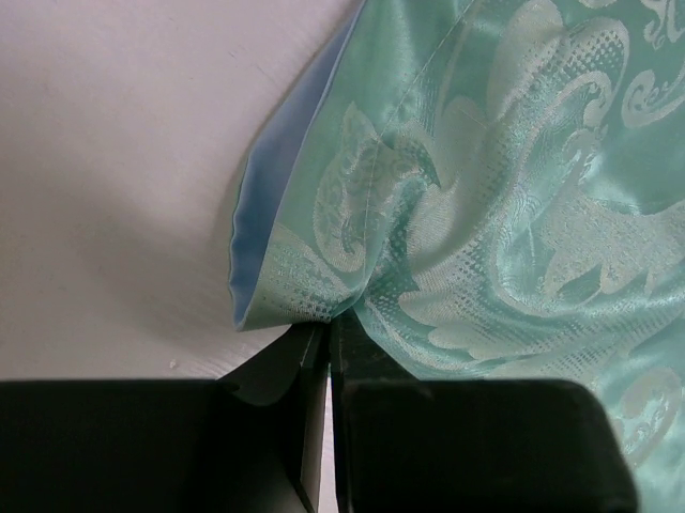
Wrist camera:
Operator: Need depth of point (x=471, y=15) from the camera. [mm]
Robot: The depth is 128 mm.
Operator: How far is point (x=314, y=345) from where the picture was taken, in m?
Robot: 0.102 m.
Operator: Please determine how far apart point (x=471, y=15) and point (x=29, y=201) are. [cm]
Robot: 14.1 cm or so.
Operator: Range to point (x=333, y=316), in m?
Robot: Approximately 0.125 m.
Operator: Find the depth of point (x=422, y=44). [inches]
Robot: Maybe 5.0 in.
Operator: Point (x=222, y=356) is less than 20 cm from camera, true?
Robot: Yes
